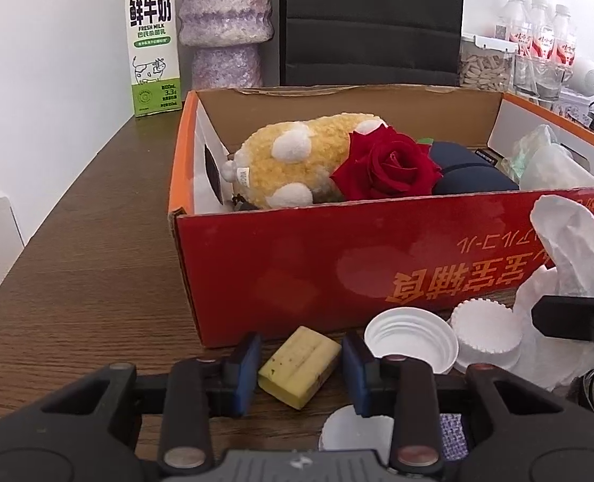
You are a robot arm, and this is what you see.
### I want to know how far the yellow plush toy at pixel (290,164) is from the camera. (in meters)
0.216

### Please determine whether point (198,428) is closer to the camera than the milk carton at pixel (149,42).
Yes

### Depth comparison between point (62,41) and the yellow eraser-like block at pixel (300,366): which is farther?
point (62,41)

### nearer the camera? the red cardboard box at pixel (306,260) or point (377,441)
point (377,441)

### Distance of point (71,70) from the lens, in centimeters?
56.1

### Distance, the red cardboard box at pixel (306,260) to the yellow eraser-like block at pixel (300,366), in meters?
0.041

